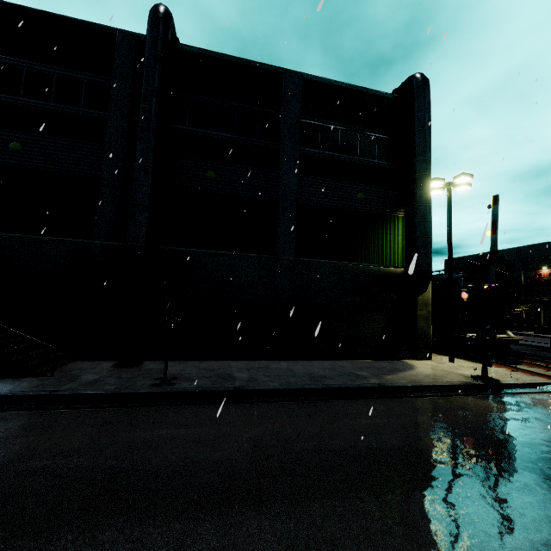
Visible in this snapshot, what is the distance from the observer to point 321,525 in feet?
12.4

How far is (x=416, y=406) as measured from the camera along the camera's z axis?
852 cm

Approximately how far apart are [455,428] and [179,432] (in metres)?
6.87

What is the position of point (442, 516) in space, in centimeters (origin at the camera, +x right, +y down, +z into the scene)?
(245, 353, 403)

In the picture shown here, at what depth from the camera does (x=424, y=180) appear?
14305 millimetres

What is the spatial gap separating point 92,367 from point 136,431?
18.6 ft

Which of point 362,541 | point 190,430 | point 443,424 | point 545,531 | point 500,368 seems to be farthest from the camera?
point 500,368

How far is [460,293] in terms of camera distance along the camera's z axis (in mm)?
12328

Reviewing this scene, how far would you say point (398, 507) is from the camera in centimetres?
418

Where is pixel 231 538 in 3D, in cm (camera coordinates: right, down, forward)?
(-56, 334, 350)

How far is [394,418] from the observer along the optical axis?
7.52 metres

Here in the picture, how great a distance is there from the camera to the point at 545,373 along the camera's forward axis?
42.8 feet

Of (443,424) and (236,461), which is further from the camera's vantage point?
(443,424)

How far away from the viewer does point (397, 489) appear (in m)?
4.59

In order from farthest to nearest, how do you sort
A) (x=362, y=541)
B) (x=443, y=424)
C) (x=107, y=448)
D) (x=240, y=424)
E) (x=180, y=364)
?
(x=180, y=364) > (x=443, y=424) > (x=240, y=424) > (x=107, y=448) > (x=362, y=541)

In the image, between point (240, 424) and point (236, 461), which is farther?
point (240, 424)

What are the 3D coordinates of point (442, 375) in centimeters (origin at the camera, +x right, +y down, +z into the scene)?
(704, 422, 1158)

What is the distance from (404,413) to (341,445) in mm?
3021

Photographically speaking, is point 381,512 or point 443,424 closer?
point 381,512

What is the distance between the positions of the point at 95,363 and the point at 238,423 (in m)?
7.41

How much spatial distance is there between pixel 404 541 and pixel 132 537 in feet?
11.4

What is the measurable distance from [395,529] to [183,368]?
883 centimetres

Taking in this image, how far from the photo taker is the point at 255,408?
7.78 meters
